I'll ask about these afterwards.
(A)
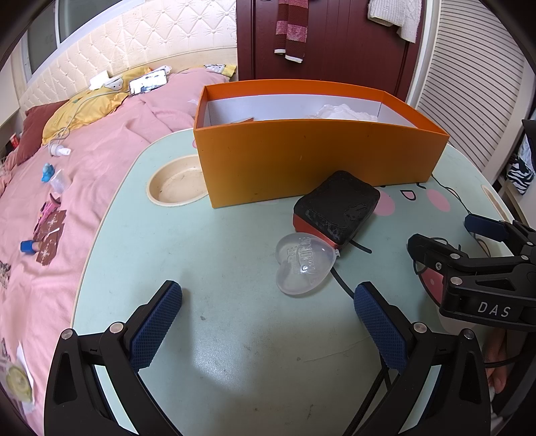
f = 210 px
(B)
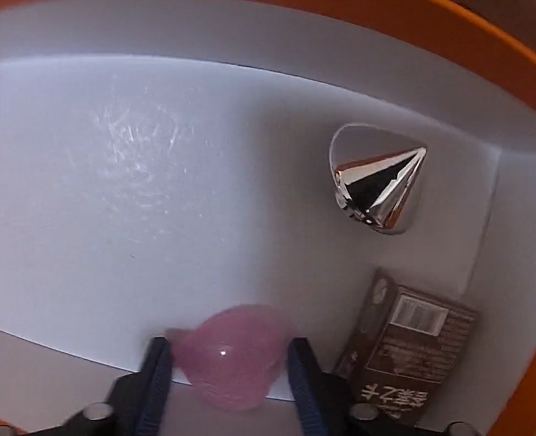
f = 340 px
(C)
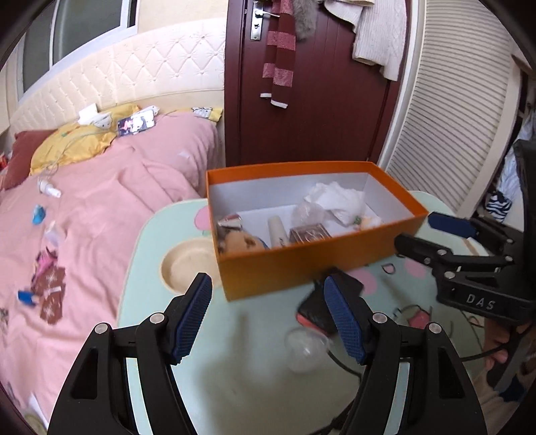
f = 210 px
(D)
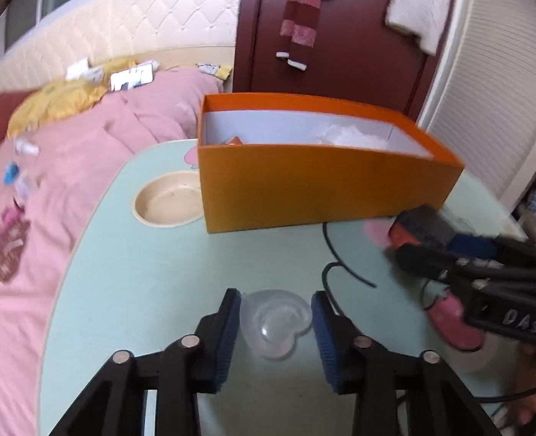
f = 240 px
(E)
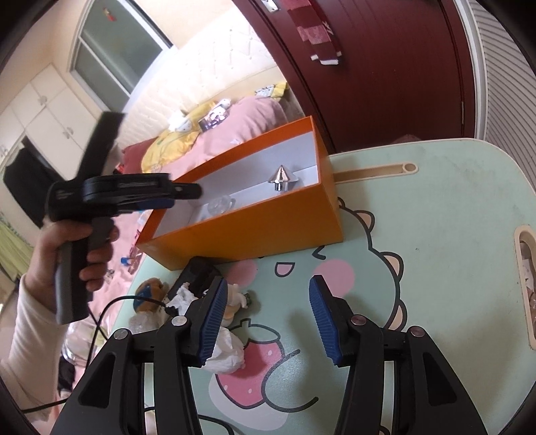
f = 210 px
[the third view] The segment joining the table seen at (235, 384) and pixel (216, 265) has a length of 13.3 cm.
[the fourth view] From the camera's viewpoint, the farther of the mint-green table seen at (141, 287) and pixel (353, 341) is the mint-green table seen at (141, 287).
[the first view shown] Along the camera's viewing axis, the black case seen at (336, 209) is 12.0 cm out.
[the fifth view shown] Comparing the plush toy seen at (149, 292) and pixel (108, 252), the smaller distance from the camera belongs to pixel (108, 252).
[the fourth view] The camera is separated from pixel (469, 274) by 8.4 cm.
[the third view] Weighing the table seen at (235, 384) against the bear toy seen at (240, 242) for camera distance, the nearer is the table.
